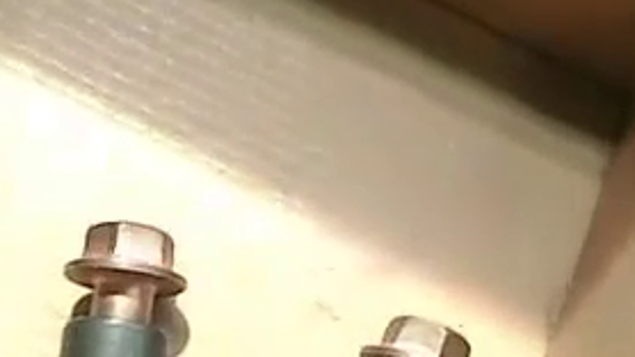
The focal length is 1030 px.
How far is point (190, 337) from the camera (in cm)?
18.6
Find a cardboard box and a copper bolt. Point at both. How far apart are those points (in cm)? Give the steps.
Cardboard box: at (316, 21), depth ≈ 21.2 cm
Copper bolt: at (126, 264), depth ≈ 17.1 cm
Difference across the image ≈ 5.7 cm
Depth difference = 21.2 − 17.1 = 4.1 cm
Distance = √(difference across the image² + depth difference²) = √(5.7² + 4.1²) = 7.0 cm
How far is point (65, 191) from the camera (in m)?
0.192
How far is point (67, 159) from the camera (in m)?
0.194
